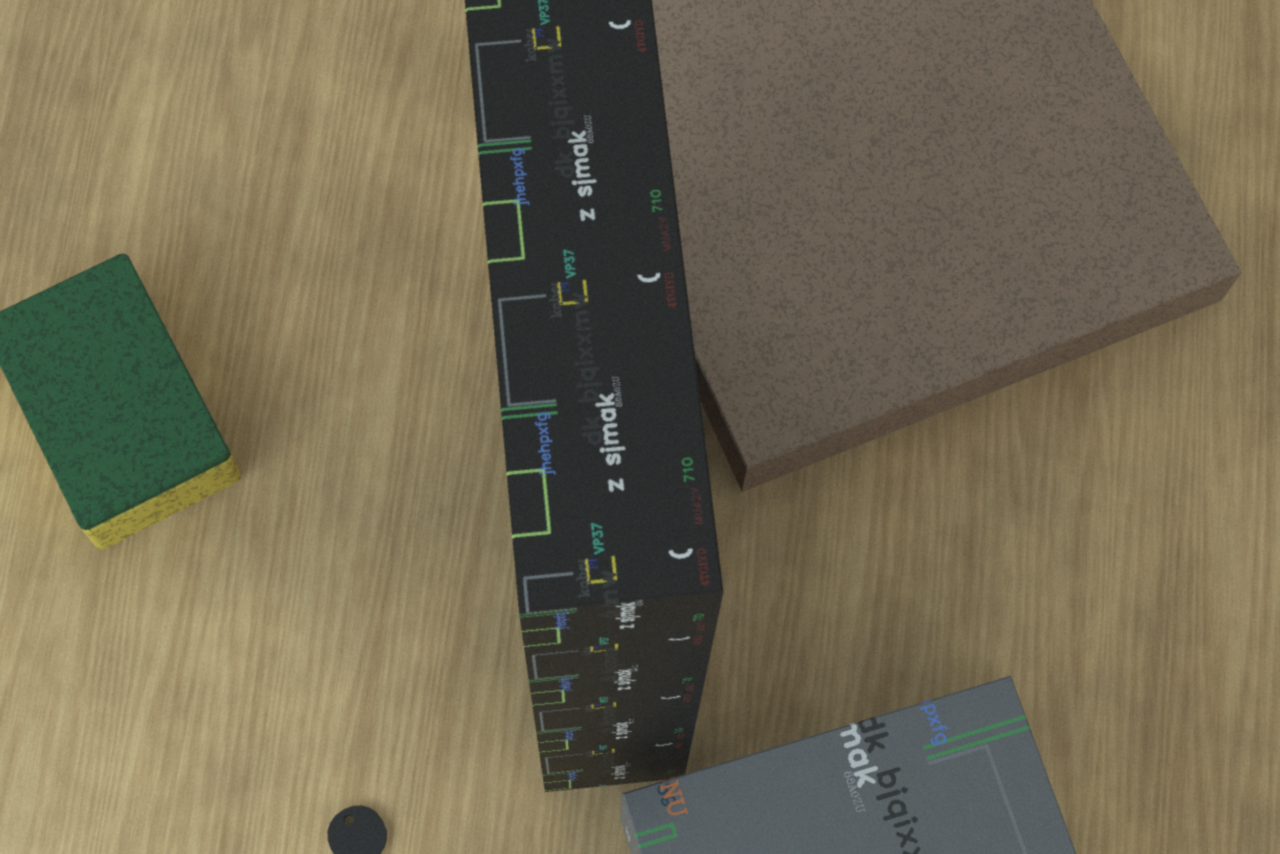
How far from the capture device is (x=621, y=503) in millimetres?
599

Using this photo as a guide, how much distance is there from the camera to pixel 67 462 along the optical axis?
2.857 ft

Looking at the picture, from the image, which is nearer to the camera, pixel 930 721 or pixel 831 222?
pixel 930 721

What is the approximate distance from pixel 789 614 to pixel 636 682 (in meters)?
0.212

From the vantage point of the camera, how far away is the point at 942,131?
36.56 inches

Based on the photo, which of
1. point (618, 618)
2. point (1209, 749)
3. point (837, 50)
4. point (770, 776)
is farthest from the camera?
point (837, 50)

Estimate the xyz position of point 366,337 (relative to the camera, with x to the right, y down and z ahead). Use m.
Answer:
(-0.117, -0.038, 0.928)

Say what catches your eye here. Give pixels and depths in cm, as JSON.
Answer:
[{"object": "sponge", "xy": [112, 402], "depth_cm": 87.9}]

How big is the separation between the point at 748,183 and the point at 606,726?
0.273m

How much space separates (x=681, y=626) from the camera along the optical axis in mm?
624

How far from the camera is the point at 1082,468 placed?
914mm

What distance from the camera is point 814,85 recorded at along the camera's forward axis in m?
0.935

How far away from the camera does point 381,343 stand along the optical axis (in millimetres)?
928

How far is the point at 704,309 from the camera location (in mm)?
900

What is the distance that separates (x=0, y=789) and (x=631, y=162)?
0.407m

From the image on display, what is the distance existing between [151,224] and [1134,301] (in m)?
0.423

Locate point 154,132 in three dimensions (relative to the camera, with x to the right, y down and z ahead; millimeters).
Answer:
(-215, -131, 958)
